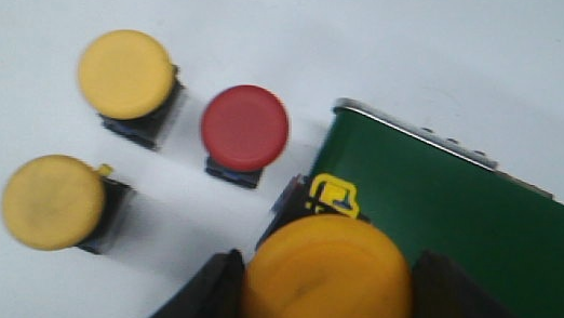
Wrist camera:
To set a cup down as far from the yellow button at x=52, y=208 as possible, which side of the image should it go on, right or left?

Right.

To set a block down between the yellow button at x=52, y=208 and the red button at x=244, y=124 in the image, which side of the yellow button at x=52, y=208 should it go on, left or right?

Right.

